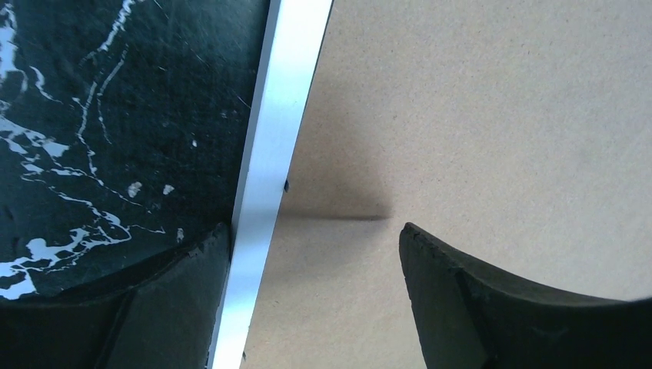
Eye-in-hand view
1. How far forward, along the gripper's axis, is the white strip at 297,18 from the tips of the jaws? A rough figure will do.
1 in
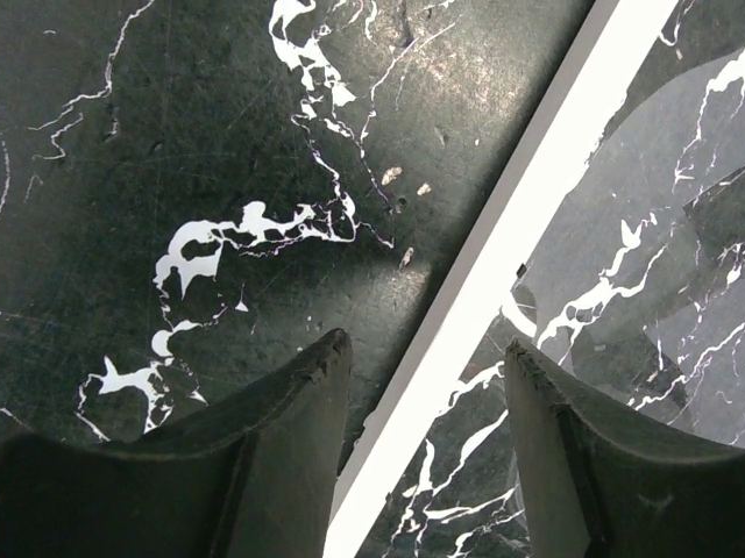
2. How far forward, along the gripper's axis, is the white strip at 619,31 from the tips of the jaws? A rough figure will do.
3 in
